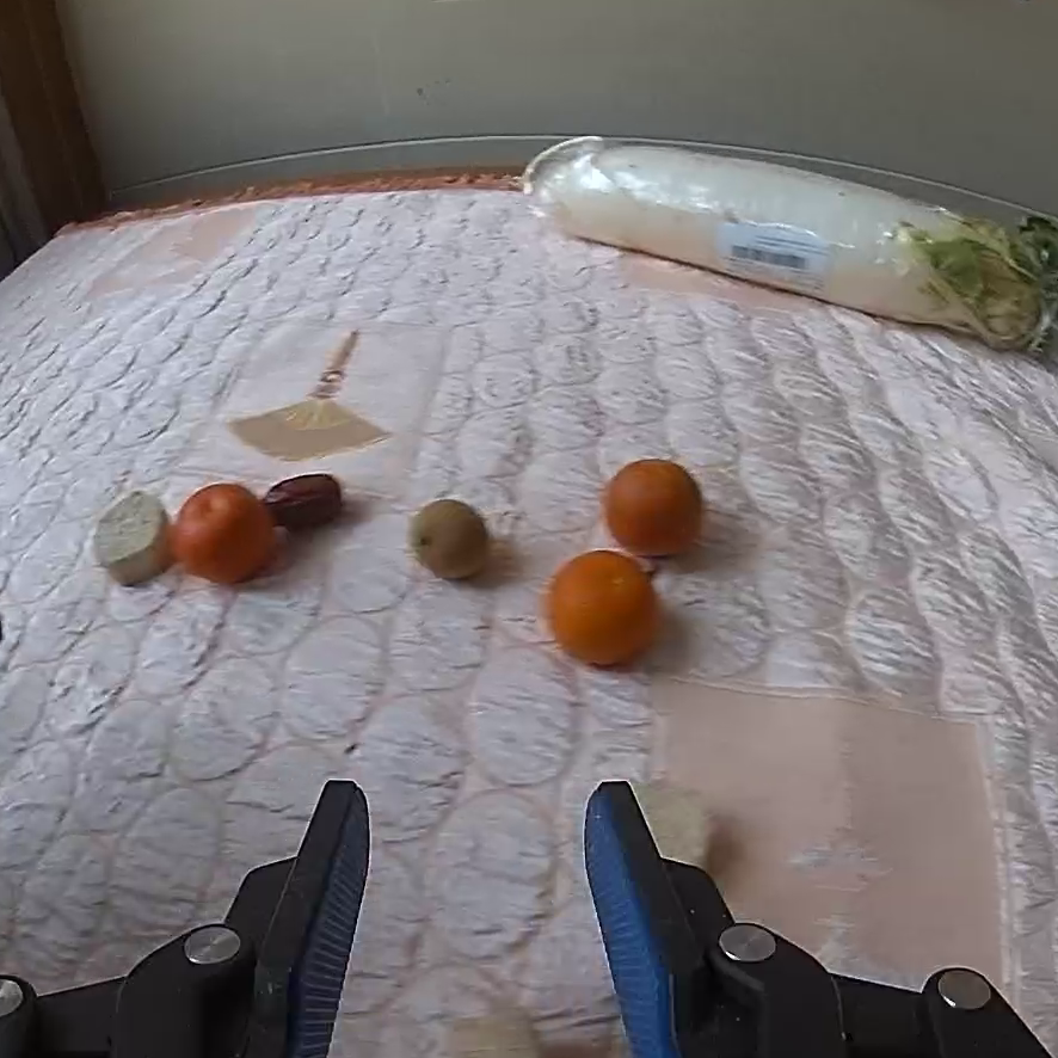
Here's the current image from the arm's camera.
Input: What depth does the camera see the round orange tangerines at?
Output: 19.7 centimeters.
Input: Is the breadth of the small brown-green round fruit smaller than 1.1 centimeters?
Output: No.
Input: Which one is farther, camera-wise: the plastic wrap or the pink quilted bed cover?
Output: The plastic wrap.
